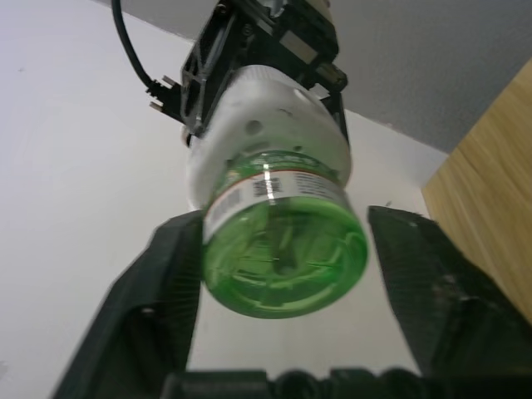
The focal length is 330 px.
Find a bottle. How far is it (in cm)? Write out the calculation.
Position in the image: (317, 259)
Edge pixels: (204, 234), (363, 234)
Size in the image = 363 − 204 = 159 px
True size ≈ 4.4 cm
Distance = focal length × true size ÷ size in the image = 330 × 4.4 ÷ 159 = 9.1 cm
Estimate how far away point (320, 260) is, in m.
0.10
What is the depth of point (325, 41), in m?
0.16
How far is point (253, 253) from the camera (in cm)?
9.2
